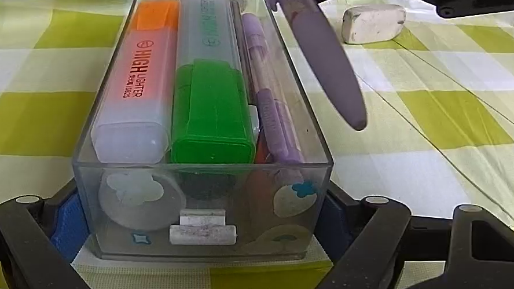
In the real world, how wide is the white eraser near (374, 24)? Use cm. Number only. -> 3
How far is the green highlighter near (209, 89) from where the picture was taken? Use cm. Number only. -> 13
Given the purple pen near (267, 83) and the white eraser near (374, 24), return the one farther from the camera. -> white eraser
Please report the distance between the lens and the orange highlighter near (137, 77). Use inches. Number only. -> 6
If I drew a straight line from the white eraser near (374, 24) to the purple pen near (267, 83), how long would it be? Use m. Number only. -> 0.17
